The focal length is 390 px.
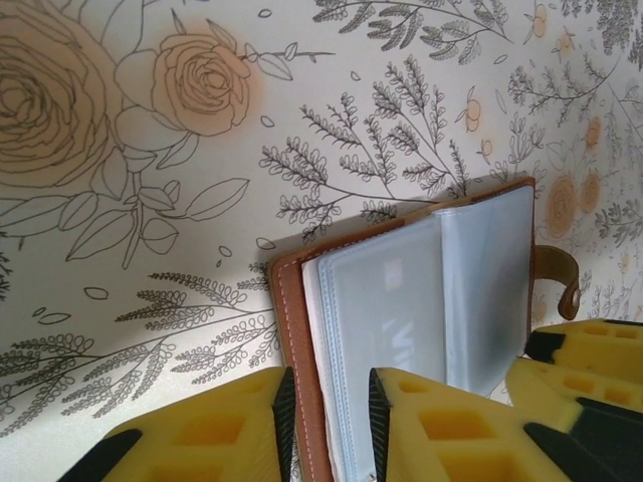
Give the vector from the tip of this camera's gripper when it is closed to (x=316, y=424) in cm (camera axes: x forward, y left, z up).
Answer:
(4.2, 0.5, -2.9)

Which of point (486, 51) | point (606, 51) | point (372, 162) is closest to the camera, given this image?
point (372, 162)

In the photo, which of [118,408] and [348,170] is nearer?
[118,408]

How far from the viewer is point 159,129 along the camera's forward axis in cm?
10.0

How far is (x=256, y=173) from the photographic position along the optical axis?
117 mm

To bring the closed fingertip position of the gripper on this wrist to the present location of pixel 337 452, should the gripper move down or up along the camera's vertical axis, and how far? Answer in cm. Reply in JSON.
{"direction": "down", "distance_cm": 4.3}

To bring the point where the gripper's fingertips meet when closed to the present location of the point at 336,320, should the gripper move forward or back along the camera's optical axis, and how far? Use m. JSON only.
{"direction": "forward", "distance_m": 0.038}

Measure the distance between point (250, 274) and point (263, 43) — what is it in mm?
68

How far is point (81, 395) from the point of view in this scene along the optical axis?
0.323ft

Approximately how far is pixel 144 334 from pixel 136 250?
2.3 cm

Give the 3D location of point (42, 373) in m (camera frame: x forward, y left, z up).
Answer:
(0.093, 0.068, -0.032)

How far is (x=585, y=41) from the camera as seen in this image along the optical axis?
0.222m

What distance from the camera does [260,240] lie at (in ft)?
0.398

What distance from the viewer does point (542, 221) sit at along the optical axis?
0.738ft

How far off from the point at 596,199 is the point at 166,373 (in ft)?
0.936

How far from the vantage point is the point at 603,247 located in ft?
0.941

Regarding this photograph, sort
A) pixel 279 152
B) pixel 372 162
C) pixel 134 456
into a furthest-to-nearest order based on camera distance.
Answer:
pixel 372 162
pixel 279 152
pixel 134 456

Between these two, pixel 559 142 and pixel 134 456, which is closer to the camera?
pixel 134 456

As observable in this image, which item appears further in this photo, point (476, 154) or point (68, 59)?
point (476, 154)

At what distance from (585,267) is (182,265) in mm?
277

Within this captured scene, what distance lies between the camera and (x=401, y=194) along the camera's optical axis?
0.154 m

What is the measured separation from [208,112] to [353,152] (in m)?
0.052

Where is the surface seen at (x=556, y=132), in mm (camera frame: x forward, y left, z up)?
(219, -131, 62)

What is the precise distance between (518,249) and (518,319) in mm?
42

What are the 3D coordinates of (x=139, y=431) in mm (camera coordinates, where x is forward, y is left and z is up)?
(63, 30, -31)

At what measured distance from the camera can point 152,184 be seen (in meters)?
0.101

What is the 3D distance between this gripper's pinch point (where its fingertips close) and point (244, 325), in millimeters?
40
